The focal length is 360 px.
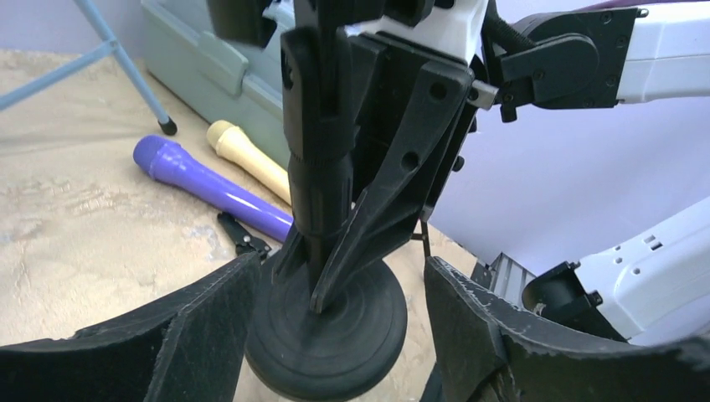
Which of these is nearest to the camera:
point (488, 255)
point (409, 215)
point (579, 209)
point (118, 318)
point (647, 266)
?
point (118, 318)

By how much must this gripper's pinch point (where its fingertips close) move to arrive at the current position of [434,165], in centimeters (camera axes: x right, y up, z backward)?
(4.5, 4.3, -3.6)

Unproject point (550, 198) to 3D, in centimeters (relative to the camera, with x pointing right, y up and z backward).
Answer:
(31.7, 0.7, -59.8)

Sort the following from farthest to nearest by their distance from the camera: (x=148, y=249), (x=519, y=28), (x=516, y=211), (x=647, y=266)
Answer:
1. (x=516, y=211)
2. (x=148, y=249)
3. (x=647, y=266)
4. (x=519, y=28)

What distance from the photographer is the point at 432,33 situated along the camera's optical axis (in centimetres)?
17.3

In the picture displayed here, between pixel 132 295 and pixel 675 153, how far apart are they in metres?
0.684

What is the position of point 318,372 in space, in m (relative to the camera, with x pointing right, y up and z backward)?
(-0.024, -0.097, -0.206)

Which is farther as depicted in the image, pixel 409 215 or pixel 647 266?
pixel 647 266

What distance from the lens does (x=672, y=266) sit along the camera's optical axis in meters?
0.287

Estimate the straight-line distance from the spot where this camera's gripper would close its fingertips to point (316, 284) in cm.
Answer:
3.5

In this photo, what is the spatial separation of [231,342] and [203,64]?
0.512 meters

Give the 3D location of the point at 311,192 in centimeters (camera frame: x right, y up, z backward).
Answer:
(-1.7, 0.4, -12.7)

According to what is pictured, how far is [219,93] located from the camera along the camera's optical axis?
20.91 inches

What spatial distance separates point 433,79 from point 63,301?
0.314 m

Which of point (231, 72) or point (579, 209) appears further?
point (579, 209)

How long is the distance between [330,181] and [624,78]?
8.27 inches

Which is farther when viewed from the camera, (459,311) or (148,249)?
(148,249)

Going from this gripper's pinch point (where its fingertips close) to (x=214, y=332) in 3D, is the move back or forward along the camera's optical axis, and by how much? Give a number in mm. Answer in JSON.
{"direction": "back", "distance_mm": 46}

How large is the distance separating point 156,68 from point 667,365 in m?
0.727

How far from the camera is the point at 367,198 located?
0.558 ft

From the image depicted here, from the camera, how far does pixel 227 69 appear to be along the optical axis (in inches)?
19.57

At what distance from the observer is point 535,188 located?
0.603m

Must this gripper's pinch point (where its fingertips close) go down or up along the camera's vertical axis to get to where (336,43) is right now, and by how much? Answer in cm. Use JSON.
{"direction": "up", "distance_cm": 6.4}

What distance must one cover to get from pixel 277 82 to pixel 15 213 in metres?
0.310

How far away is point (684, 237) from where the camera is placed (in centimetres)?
28.9

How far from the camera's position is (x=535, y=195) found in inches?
23.91

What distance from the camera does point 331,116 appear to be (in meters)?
0.105
